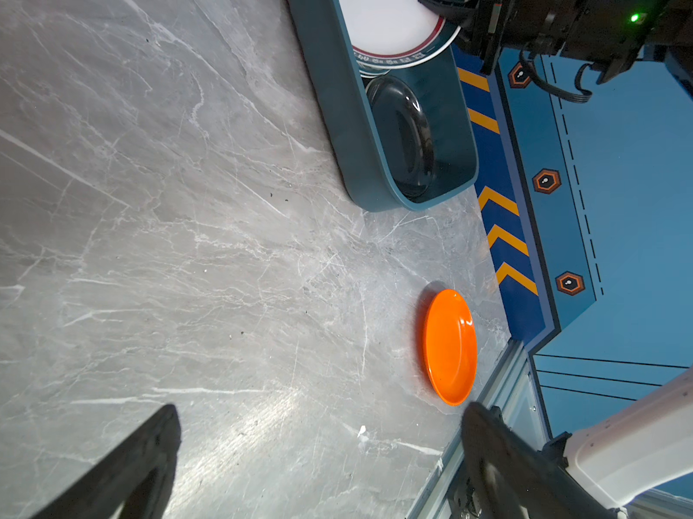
What's the camera's distance to the surface at [102, 365]?
a. 9.0 centimeters
b. 16.6 centimeters
c. 4.8 centimeters
d. 30.7 centimeters
Answer:
b. 16.6 centimeters
From the camera's point of view, which is nearer: the surface at [217, 384] or the surface at [543, 187]?
a. the surface at [217, 384]
b. the surface at [543, 187]
Answer:
a. the surface at [217, 384]
How much extra depth does the surface at [613, 164] have over the surface at [607, 485]?
a. 11.7 centimeters
b. 4.2 centimeters
c. 7.0 centimeters
d. 19.4 centimeters
Answer:
d. 19.4 centimeters
